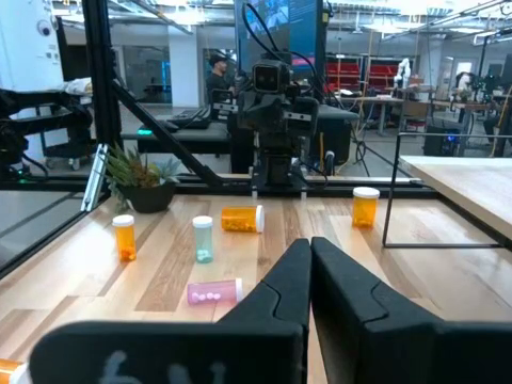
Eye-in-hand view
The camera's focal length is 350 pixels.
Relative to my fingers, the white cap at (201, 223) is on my left.
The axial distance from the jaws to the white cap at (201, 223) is 36.2 cm.
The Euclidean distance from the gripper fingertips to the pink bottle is 34.5 cm.
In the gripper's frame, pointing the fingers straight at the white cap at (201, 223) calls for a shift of 12.4 cm left and 16.3 cm down.
